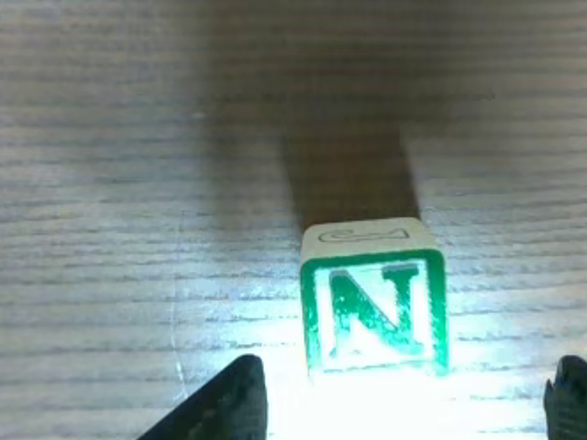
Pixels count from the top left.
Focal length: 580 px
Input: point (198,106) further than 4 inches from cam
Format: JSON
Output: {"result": true}
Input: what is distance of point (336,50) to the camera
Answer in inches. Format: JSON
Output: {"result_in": 5.3}
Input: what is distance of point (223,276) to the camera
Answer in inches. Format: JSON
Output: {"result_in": 5.8}
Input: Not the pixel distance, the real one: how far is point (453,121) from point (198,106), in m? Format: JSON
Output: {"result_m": 0.061}
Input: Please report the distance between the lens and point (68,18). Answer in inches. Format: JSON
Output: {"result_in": 5.4}
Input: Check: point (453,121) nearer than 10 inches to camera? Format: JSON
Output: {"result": true}
